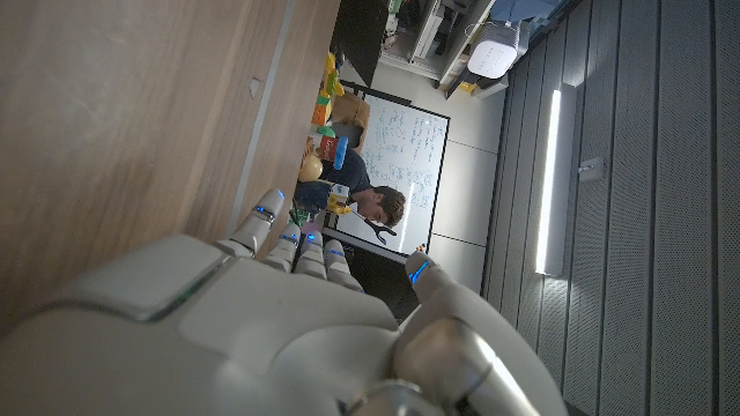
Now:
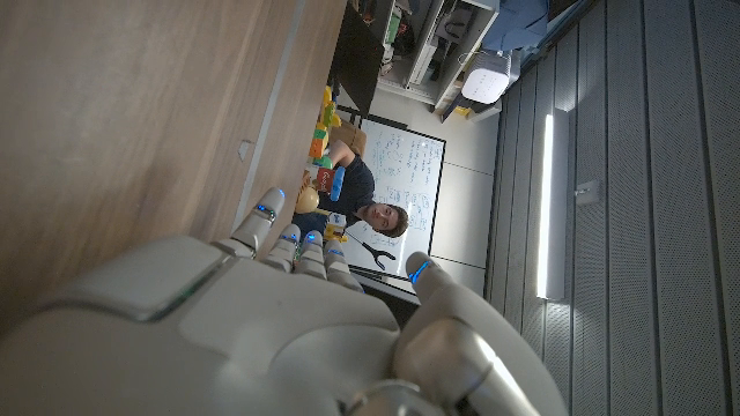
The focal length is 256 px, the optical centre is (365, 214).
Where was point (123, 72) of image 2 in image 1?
out of view
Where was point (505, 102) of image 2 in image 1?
[512, 78]
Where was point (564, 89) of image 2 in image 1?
[573, 63]
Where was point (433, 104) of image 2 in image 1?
[437, 79]
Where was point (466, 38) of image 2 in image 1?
[473, 8]
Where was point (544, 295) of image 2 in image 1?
[542, 270]
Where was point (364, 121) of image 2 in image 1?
[368, 97]
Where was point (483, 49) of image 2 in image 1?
[491, 19]
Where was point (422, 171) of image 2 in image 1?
[425, 148]
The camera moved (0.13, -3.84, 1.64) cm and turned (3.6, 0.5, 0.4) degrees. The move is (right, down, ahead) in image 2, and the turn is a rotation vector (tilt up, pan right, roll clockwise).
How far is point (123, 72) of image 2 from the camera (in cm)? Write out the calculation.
In image 1: out of view, so can't triangulate
Depth ≈ 9.7 cm
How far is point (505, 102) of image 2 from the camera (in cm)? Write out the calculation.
In image 1: (512, 78)
Lens distortion: small, but non-square pixels can throw off triangulation
Depth ≈ 243.9 cm
